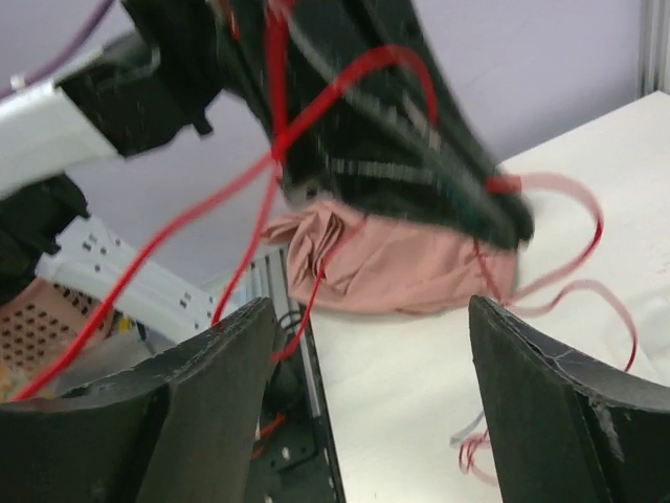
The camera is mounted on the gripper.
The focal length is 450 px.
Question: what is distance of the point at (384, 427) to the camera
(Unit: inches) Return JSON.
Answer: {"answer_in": 20.8}

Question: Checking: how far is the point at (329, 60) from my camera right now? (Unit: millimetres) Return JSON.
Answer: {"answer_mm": 150}

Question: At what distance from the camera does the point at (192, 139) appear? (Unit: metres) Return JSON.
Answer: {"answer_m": 0.707}

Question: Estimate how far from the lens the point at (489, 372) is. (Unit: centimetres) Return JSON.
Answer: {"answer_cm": 12.0}

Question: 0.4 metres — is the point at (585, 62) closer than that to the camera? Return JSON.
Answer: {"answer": false}

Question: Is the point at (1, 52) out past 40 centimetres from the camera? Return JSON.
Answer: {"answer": true}

